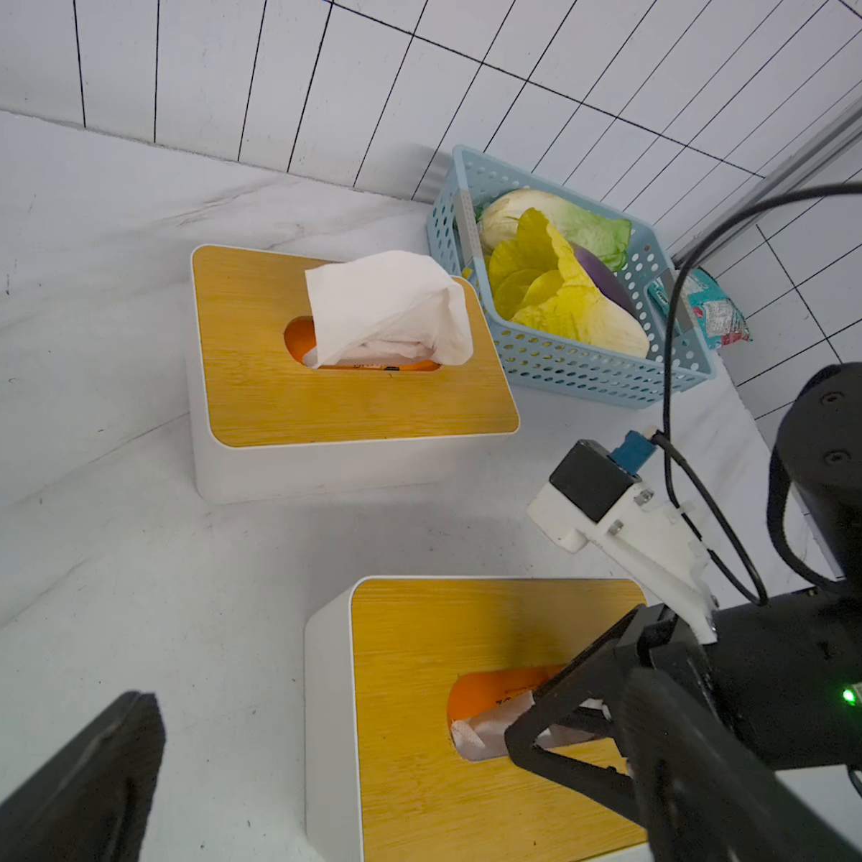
Query: For a close-range photo scan at the same distance, which of the white tissue paper @ (386, 300) or the light blue basket @ (549, 363) would take more shots to cover completely?
Result: The light blue basket.
Query: If held right in front of the wrist camera, which would block less of the view, the light blue basket @ (549, 363) or the white tissue paper @ (386, 300)?
Result: The white tissue paper.
